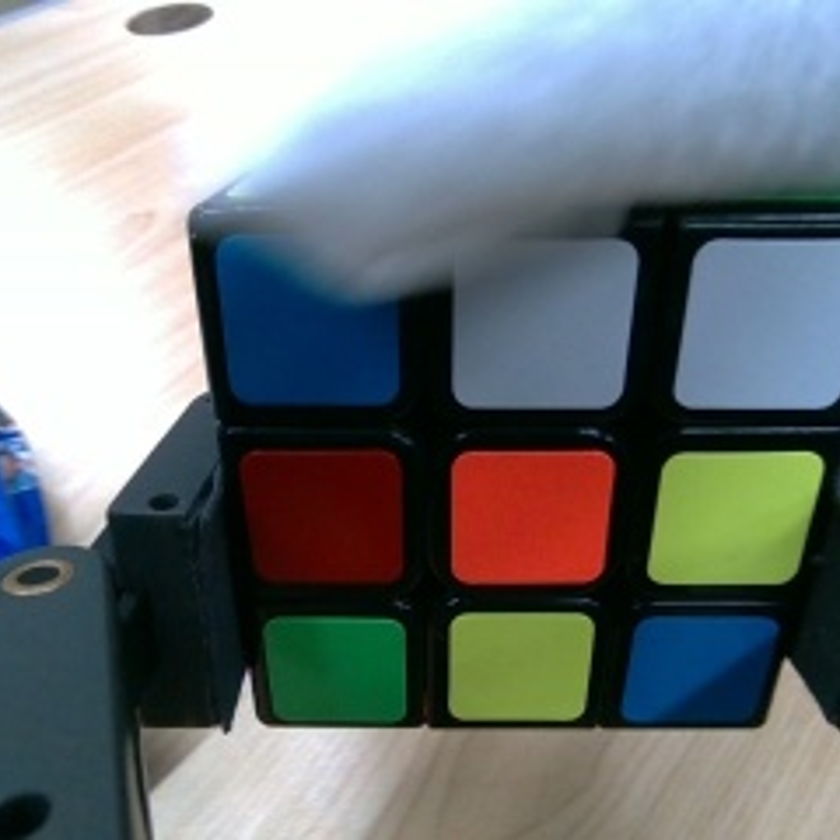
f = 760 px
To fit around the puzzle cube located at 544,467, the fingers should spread 0.058 m.
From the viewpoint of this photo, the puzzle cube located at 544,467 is 0.073 m away.
